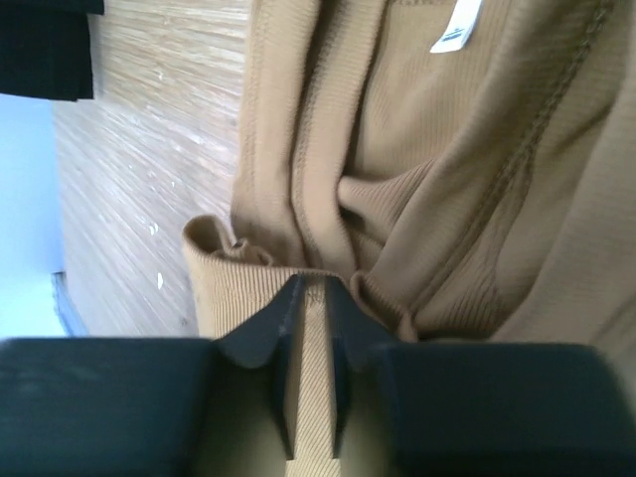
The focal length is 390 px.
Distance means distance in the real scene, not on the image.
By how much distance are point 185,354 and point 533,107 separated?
0.101 metres

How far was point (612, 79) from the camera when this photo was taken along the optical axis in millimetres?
87

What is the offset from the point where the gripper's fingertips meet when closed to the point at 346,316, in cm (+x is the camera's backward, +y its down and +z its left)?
(5.0, 0.2, -1.0)

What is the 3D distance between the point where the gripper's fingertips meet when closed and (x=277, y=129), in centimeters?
6.1

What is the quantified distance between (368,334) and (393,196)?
0.053m

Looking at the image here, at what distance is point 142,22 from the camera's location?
0.866 ft

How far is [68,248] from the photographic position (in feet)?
1.805

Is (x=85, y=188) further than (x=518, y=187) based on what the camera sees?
Yes

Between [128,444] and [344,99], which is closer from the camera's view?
[128,444]

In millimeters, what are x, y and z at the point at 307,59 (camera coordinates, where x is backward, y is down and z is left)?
(-140, -64, 4)

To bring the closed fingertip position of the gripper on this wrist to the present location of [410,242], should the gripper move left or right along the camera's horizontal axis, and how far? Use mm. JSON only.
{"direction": "right", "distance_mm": 31}

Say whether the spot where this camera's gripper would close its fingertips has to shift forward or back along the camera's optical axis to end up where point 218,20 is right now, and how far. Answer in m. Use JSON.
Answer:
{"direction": "forward", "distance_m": 0.050}

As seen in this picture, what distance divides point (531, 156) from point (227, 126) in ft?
0.510

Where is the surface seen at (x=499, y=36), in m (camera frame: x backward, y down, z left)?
(-0.103, -0.054, -0.048)

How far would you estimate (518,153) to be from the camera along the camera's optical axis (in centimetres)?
10.3

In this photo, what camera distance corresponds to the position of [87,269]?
0.483 m

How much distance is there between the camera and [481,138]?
0.333 feet

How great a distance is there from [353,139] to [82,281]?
1.660 ft

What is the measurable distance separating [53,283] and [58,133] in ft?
0.973

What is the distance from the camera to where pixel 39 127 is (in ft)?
1.775

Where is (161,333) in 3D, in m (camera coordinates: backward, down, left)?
(-0.331, 0.081, 0.135)

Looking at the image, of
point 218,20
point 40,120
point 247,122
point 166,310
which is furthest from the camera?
point 40,120

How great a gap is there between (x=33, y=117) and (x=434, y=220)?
62.1cm

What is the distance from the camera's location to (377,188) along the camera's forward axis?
0.429 ft

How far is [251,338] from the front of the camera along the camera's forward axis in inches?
3.33

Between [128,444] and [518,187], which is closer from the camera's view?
[128,444]

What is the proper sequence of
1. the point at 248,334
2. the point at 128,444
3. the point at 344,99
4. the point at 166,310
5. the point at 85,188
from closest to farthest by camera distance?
the point at 128,444
the point at 248,334
the point at 344,99
the point at 166,310
the point at 85,188
